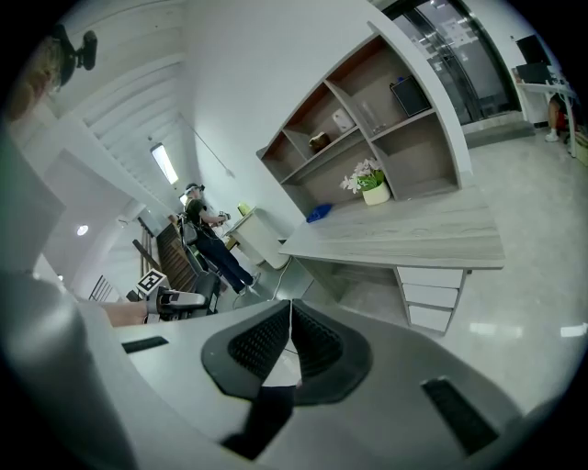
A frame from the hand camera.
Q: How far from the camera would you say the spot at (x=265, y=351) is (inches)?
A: 3.0in, roughly.
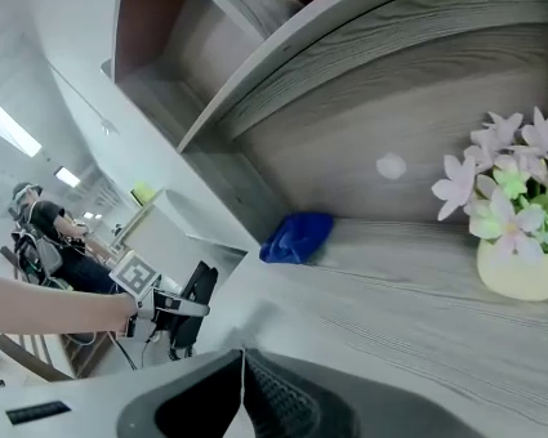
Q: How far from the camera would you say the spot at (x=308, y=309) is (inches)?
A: 12.6in, roughly.
